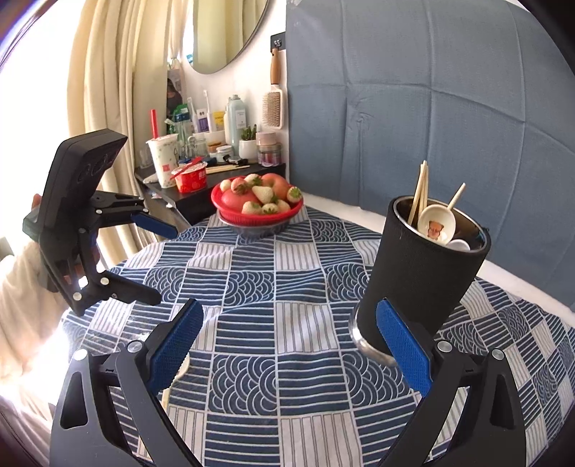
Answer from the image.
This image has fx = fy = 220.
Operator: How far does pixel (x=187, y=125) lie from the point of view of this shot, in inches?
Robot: Maybe 30.3in.
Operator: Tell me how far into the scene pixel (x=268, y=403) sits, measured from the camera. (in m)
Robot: About 0.175m.
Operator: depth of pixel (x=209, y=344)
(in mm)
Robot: Roughly 232mm.
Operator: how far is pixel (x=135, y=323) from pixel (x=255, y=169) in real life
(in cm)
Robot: About 48.6cm, straight-line.
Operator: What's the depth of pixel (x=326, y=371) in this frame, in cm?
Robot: Pixel (x=326, y=371) sits about 20.6cm away.
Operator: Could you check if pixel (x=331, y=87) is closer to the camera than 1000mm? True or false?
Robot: True
